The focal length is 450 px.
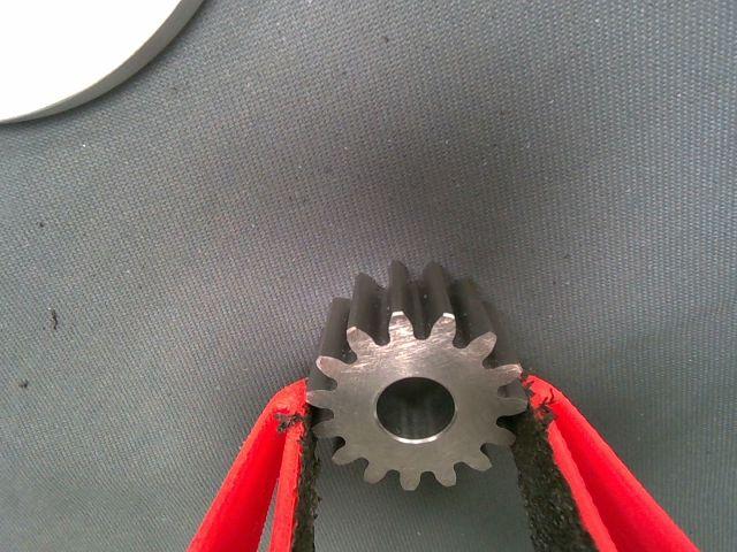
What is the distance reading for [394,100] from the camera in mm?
86

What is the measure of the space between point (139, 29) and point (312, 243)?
0.050 m

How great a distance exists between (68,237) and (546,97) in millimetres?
105

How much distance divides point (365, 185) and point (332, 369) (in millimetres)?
38

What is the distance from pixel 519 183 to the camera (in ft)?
0.299

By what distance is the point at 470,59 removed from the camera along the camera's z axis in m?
0.082

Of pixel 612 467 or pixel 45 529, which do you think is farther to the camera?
pixel 45 529

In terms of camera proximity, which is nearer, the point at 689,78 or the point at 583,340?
the point at 689,78

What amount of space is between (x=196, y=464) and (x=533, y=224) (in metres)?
0.108

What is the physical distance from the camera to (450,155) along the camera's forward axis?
8.9 cm

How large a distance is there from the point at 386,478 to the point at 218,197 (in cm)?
8.7

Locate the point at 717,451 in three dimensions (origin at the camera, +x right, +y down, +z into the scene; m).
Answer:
(0.092, 0.044, 0.117)

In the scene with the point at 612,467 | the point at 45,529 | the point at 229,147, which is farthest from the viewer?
the point at 45,529

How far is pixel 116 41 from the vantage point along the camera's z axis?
0.078 metres

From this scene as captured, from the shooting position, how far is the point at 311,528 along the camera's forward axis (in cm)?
7.2

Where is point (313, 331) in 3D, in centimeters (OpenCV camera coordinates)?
(-1.4, 1.1, 10.6)

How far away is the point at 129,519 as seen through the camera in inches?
5.19

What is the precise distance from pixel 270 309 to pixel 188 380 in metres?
0.031

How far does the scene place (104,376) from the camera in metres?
0.112

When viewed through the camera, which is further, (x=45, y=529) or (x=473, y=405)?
(x=45, y=529)

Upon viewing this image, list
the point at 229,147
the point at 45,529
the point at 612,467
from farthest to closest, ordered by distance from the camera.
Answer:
the point at 45,529, the point at 229,147, the point at 612,467

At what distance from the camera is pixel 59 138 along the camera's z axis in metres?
0.090

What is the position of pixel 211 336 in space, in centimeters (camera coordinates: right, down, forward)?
(-3.9, 1.3, 10.7)
